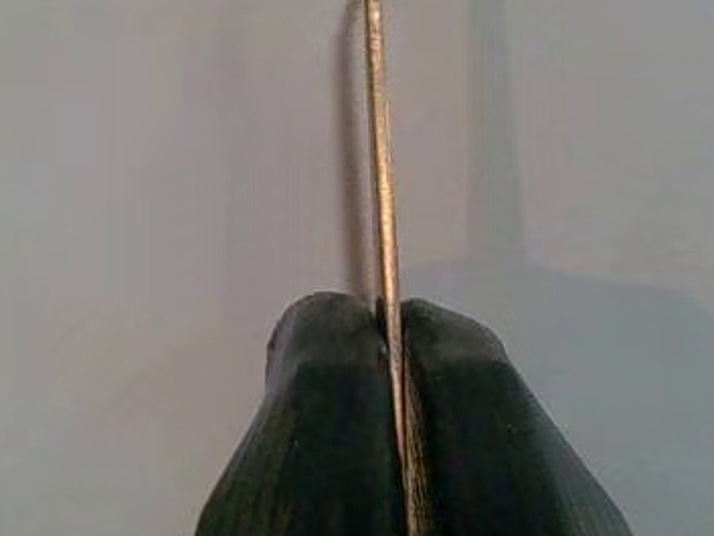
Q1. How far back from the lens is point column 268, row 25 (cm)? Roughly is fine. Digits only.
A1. 13

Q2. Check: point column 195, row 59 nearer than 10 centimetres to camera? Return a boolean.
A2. False

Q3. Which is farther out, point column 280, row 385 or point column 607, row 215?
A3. point column 607, row 215

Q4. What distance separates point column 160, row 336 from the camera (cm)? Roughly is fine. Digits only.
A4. 12

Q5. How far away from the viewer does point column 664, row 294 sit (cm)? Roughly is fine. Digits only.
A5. 10

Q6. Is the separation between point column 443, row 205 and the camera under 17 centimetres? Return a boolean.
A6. True

